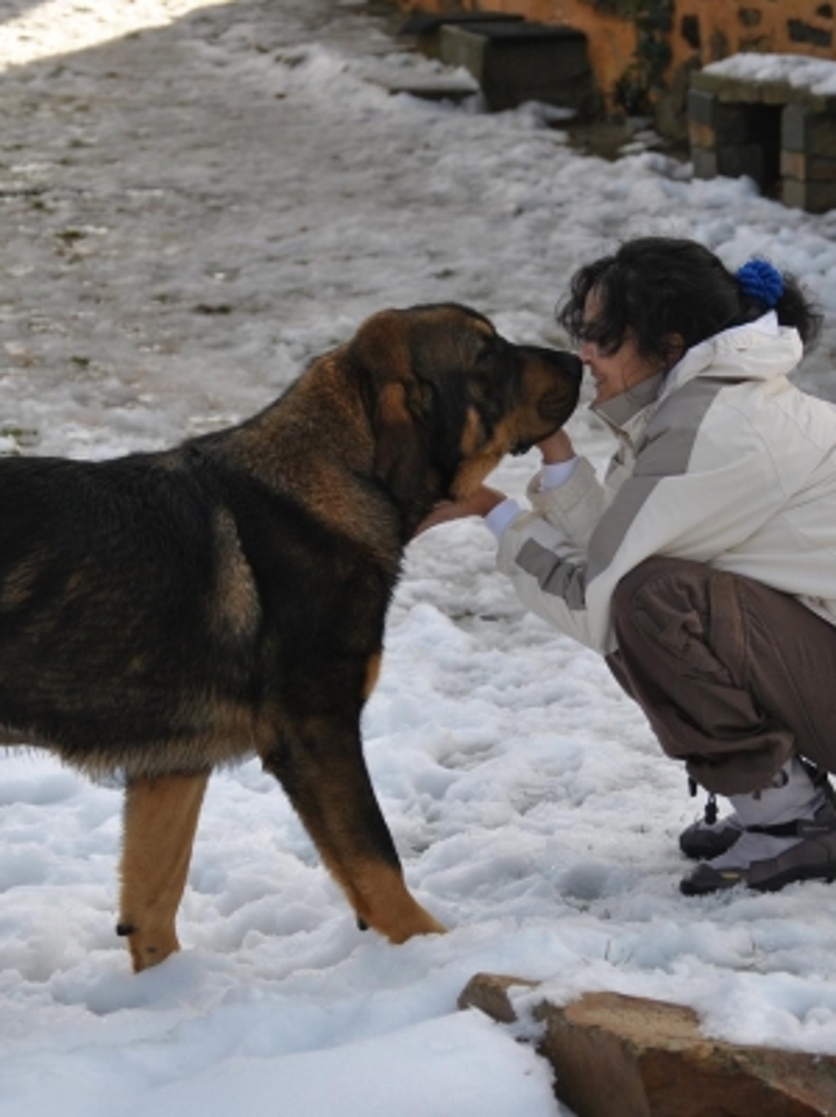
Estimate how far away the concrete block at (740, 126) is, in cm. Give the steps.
Edges: (712, 123), (776, 123)
True size: about 36.3 cm
Size in pixels = 776 - 712 = 64 px
Focal length: about 1960 px
Depth = focal length * true size / size in pixels = 1960 * 36.3 / 64 = 1111.7 cm
